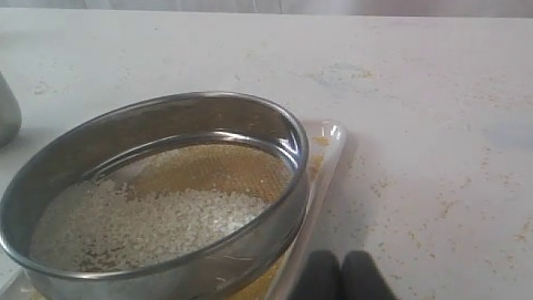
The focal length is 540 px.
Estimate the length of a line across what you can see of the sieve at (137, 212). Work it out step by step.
Physical size ≈ 18.3 cm
Edges: (3, 246), (306, 171)
Size in the image = √((306 - 3)² + (246 - 171)²) = 312 px
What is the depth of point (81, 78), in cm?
66.5
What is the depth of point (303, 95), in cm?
55.7
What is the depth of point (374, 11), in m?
0.793
